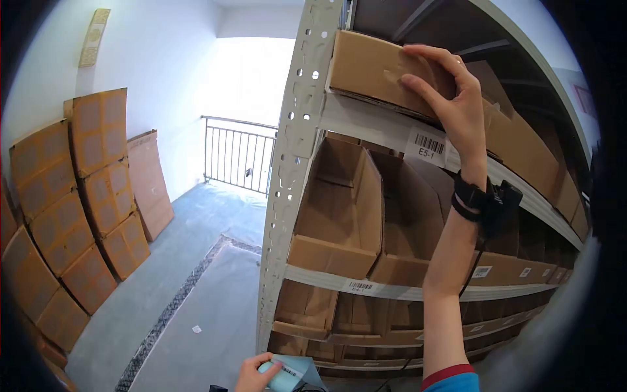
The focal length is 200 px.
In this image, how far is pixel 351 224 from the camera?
1.704 ft

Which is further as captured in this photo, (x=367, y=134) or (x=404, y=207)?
(x=404, y=207)

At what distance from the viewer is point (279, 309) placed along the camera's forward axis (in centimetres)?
57.7

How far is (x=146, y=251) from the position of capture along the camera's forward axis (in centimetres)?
160.1

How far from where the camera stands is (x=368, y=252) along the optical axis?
0.317 metres

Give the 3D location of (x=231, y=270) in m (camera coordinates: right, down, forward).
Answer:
(-0.663, 0.767, 1.771)

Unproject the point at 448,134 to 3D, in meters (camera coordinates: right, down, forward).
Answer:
(0.159, -0.061, 0.164)

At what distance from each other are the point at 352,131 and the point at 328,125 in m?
0.032

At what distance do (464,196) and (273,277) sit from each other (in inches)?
14.75

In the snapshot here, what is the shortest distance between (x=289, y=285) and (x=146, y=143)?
2087 mm

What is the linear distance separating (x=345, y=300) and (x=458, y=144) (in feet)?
2.056

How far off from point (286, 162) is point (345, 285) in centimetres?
27.2

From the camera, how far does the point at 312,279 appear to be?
0.374 m

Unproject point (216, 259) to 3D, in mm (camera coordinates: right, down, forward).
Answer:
(-902, 726, 1945)

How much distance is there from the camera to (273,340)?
0.741m

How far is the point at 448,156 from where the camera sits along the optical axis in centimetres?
22.7

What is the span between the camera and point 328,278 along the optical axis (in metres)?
0.368

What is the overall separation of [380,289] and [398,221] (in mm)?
313

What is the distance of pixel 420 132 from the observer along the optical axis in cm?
22.7
